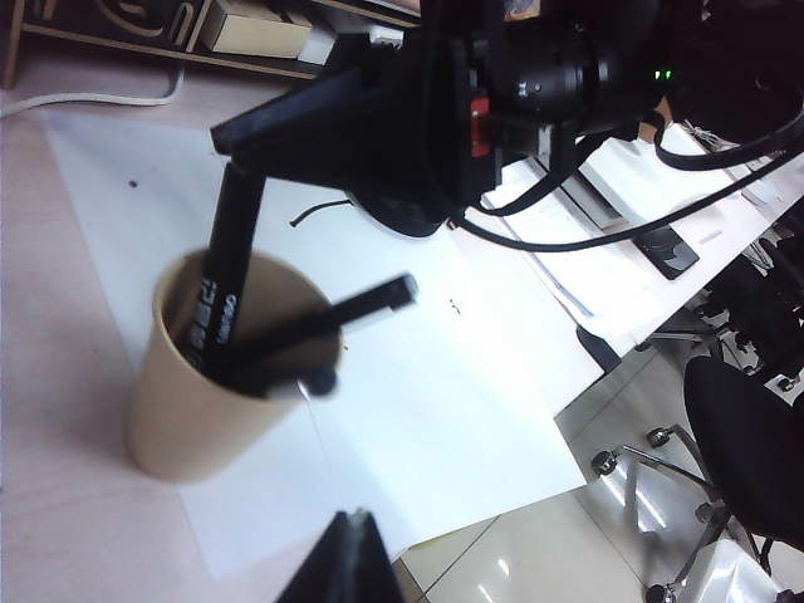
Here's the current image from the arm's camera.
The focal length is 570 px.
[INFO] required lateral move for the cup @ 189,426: left
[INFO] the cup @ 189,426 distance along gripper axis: 10.3 cm
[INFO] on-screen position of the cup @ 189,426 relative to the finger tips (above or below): above
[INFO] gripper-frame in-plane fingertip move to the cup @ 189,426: 7.7 cm left, 6.8 cm down
